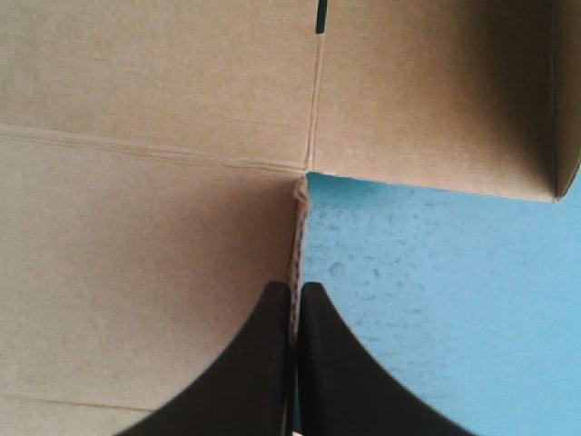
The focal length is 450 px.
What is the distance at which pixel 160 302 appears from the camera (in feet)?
0.661

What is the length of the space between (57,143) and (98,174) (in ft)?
0.072

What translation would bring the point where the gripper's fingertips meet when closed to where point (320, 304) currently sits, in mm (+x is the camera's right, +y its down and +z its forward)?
(6, -7, -18)

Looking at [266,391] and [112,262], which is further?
[112,262]

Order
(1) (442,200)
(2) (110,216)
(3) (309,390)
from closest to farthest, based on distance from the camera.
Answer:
(3) (309,390)
(2) (110,216)
(1) (442,200)

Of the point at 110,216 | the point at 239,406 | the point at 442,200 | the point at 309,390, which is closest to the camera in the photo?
the point at 239,406

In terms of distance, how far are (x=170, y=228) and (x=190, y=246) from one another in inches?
0.48

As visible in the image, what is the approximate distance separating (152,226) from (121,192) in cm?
2.0

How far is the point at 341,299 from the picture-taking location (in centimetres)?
23.8

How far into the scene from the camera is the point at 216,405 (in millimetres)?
66

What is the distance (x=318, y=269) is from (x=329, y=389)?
0.537ft

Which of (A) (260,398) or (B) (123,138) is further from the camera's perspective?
(B) (123,138)

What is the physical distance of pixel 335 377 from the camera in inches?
2.98

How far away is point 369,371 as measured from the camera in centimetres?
7.8

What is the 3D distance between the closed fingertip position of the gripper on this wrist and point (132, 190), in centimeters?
11.2

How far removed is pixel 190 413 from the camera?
63 millimetres

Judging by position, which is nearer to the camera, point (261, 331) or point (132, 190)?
point (261, 331)

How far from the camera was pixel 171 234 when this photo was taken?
0.664 ft

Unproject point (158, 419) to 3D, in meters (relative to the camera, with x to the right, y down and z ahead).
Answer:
(-0.018, 0.030, 0.061)

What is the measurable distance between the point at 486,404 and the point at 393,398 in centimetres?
22.4

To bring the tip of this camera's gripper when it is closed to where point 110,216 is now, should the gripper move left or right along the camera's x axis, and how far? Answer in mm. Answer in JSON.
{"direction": "left", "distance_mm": 81}

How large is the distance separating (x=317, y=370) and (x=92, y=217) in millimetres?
153

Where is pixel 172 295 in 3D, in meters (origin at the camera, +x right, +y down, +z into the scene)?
(-0.052, 0.044, 0.202)

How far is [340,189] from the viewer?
0.236 meters

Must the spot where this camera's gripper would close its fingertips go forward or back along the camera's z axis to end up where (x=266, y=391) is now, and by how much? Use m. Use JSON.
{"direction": "back", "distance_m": 0.052}

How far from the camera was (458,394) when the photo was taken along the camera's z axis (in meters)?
0.251

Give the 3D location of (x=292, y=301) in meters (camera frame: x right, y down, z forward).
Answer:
(0.001, 0.025, 0.106)
